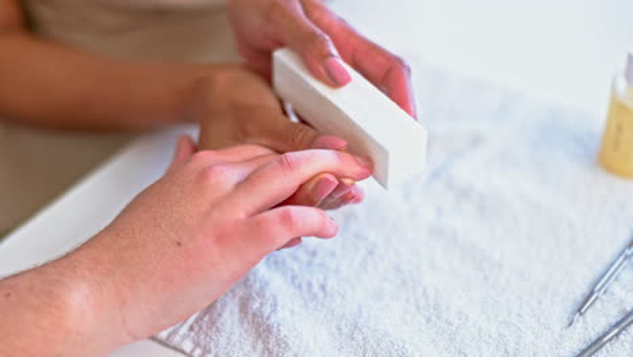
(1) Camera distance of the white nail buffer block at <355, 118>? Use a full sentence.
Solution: The depth of the white nail buffer block at <355, 118> is 52.4 cm.
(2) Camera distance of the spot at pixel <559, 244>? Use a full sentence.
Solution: The depth of the spot at pixel <559, 244> is 56.2 cm.
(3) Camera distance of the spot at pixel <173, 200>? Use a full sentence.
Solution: The depth of the spot at pixel <173, 200> is 51.1 cm.
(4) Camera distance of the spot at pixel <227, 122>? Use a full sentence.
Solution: The depth of the spot at pixel <227, 122> is 60.3 cm.
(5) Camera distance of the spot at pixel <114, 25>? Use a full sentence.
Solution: The depth of the spot at pixel <114, 25> is 76.7 cm.
